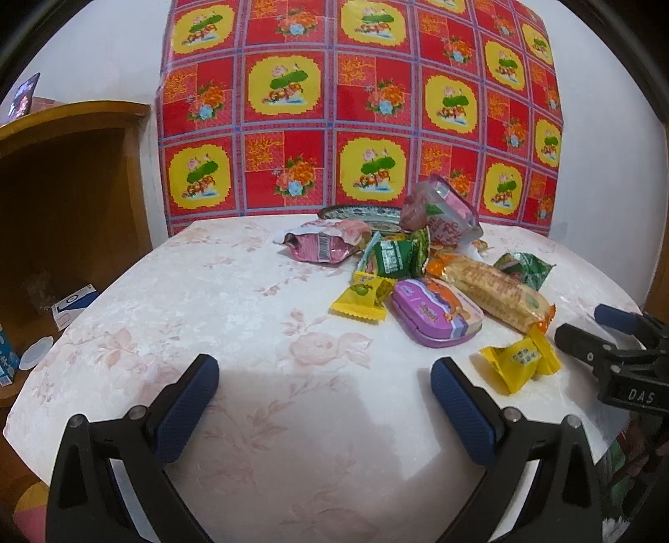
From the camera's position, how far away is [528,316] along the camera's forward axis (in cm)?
12.7

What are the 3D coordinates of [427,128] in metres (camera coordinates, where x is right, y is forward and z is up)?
(0.180, 0.356, 0.269)

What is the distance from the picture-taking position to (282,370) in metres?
0.117

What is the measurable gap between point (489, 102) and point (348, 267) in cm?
46.3

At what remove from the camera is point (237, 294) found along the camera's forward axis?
0.178 m

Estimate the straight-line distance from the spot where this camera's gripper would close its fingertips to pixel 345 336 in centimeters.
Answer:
1.7

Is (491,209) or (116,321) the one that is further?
(491,209)

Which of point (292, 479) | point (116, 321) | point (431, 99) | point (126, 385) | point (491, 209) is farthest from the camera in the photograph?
point (491, 209)

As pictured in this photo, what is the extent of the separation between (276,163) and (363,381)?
0.366 m

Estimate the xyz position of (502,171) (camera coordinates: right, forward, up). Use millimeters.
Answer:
(365, 391, 230)

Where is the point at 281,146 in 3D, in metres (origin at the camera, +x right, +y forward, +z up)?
(-0.067, 0.360, 0.218)

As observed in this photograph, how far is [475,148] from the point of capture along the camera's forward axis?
1.215 feet

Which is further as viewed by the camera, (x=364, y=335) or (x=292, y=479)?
(x=364, y=335)

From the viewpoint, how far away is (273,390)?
106 millimetres

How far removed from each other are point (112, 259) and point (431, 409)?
1.774ft

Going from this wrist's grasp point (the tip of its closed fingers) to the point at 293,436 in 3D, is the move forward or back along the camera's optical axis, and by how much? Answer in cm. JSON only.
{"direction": "back", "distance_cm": 4.5}

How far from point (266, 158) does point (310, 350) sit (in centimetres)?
34.4

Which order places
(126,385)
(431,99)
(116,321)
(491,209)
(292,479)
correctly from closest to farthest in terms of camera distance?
1. (292,479)
2. (126,385)
3. (116,321)
4. (431,99)
5. (491,209)

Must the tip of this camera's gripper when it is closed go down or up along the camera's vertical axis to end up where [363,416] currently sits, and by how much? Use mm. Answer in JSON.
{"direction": "down", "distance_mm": 19}

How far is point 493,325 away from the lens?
0.479 ft

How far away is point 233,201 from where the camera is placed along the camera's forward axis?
394mm

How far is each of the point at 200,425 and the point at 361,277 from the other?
131 mm

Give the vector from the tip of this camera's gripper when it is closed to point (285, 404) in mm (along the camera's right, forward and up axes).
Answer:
(-16, -32, -16)

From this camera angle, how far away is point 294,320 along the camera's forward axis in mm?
153

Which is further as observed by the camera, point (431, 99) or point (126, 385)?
point (431, 99)

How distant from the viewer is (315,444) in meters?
0.083

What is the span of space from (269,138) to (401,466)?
42.3 centimetres
